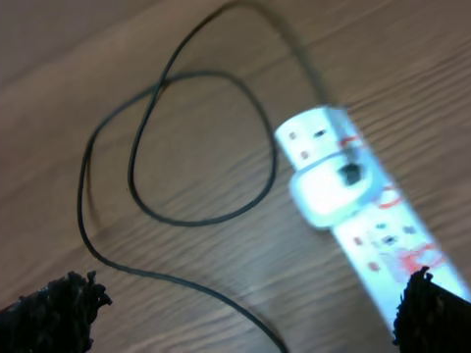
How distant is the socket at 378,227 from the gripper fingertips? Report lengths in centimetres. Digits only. 19.2
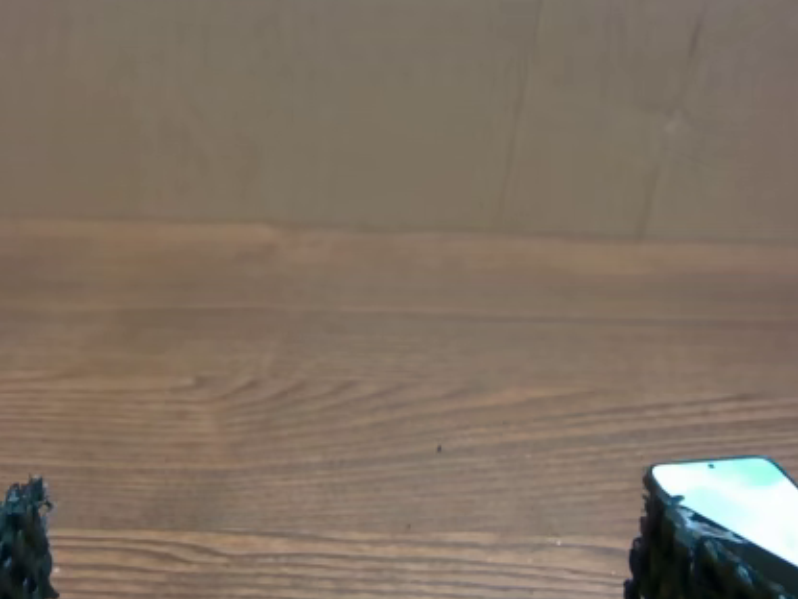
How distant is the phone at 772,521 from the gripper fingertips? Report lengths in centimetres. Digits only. 30.5
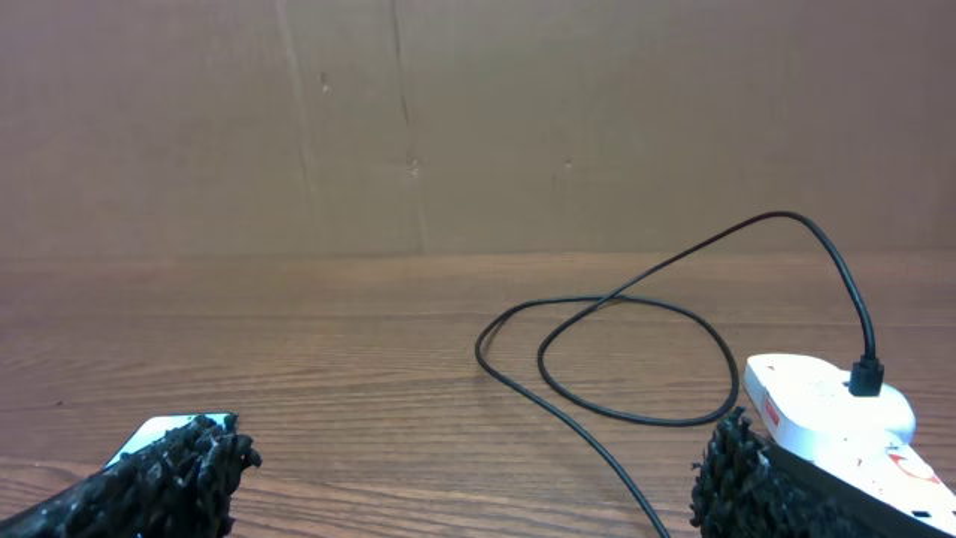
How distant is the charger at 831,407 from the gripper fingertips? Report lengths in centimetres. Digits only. 27.5
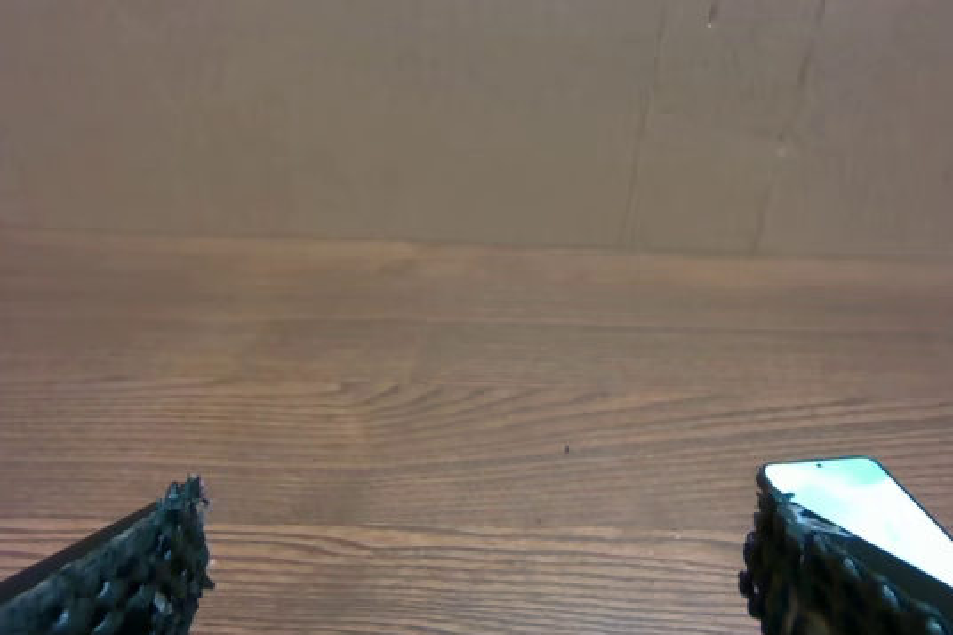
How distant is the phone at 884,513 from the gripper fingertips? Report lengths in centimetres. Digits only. 31.1
